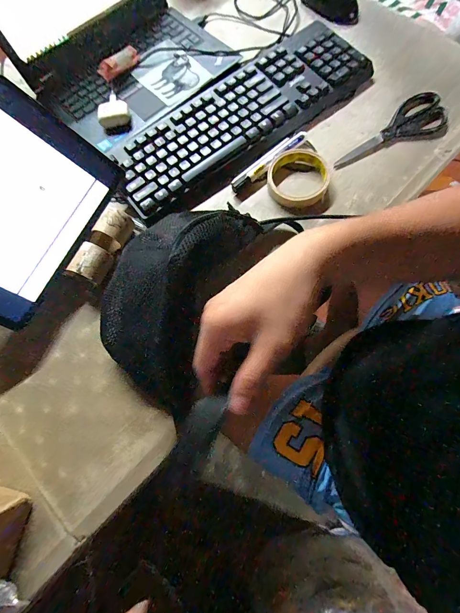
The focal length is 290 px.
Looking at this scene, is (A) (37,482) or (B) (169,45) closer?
(A) (37,482)

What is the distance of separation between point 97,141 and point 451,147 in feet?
1.80

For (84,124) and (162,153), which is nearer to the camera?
(162,153)

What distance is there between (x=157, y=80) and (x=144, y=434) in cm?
57.5

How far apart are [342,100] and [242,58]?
0.20 meters

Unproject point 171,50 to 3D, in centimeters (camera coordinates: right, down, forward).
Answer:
(-10.7, -46.7, 52.7)

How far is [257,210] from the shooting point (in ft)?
1.36

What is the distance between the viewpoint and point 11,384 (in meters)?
0.35

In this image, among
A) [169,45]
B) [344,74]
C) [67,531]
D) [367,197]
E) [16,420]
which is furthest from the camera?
[169,45]

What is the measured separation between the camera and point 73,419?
33.3 cm

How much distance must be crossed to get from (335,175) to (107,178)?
324mm

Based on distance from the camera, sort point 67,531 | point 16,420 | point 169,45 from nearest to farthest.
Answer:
point 67,531 → point 16,420 → point 169,45

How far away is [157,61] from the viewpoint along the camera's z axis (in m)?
0.53

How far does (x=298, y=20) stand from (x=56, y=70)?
449 mm

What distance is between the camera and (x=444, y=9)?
682 mm

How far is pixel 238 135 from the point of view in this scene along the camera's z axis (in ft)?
1.41

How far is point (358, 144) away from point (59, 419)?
0.56 m

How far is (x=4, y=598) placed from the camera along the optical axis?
188mm

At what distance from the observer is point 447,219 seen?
0.748 ft

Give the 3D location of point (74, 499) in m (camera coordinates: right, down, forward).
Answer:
(-0.166, 0.205, 0.308)

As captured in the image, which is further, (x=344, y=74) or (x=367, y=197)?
(x=344, y=74)

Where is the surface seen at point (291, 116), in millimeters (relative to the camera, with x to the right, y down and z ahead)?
(94, -292, 444)

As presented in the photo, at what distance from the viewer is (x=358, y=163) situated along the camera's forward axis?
1.402ft
